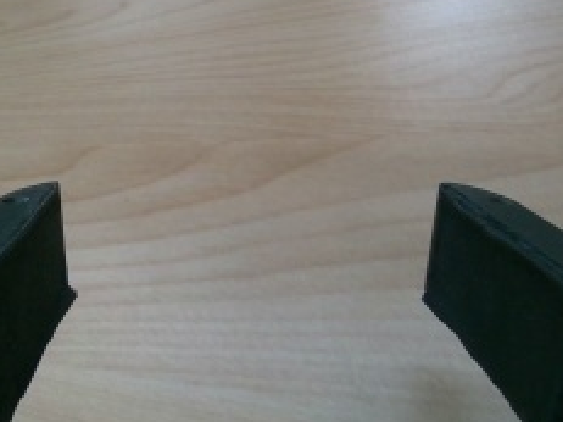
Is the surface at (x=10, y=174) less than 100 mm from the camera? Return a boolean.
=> false
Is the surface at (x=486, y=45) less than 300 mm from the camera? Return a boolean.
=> true
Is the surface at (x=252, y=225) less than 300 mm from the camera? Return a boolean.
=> true
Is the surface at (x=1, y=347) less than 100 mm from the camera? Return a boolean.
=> true
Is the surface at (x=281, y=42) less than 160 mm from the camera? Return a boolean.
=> false
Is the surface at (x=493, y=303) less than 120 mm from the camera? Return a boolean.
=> true
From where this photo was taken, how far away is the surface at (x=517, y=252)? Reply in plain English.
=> Around 79 mm.
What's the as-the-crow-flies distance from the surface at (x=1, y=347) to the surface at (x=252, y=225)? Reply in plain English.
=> Best guess: 109 mm.
